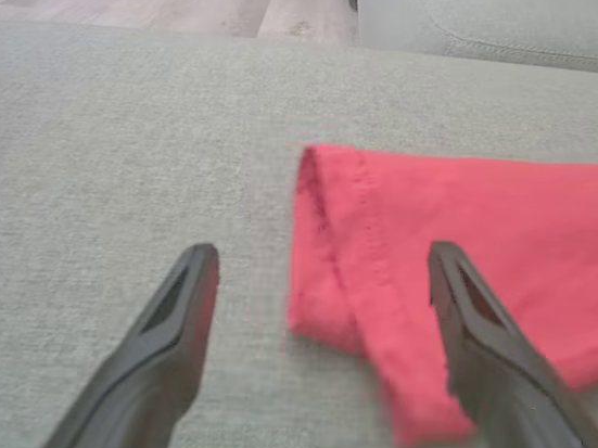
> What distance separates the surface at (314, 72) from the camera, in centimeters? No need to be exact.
Approx. 33 cm
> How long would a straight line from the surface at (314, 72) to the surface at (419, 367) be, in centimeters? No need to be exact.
Approx. 23 cm
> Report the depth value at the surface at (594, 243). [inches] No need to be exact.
Approx. 7 in
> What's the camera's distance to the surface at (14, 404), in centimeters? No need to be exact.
Approx. 15 cm
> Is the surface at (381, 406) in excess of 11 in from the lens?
No
